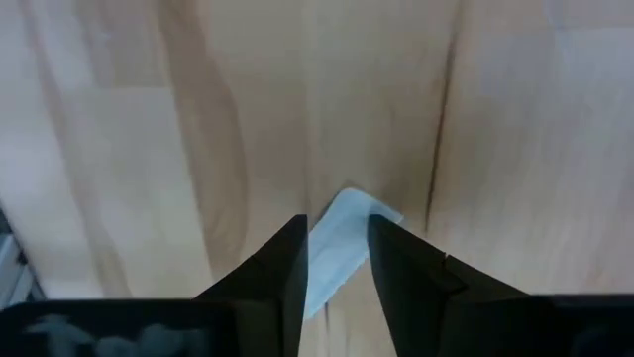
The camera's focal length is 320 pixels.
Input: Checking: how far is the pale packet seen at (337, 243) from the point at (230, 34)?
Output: 0.074 m
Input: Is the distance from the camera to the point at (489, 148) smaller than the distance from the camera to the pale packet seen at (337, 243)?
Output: yes
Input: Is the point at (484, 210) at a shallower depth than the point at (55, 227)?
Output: yes
